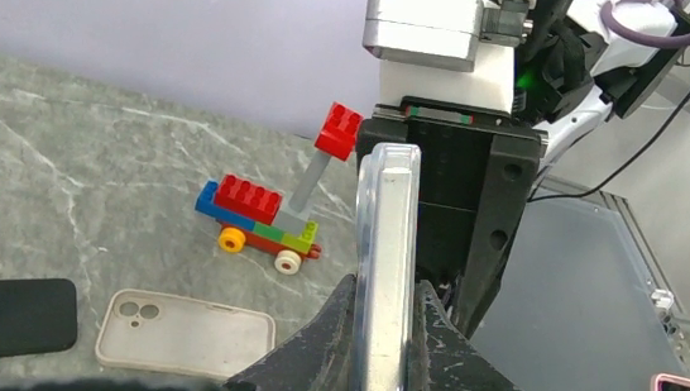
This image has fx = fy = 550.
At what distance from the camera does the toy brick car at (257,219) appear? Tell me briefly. 23.5in from the camera.
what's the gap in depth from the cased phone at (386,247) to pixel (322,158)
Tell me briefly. Around 16.6in, I think.
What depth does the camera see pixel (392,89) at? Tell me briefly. It's about 9.5in away.
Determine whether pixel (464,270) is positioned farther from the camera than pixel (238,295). No.
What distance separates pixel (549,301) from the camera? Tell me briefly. Close to 29.2in.
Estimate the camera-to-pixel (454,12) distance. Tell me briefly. About 7.5in from the camera.
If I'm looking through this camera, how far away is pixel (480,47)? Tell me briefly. Roughly 8.3in from the viewpoint.
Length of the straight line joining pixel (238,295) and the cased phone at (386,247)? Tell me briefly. Just about 19.4in.
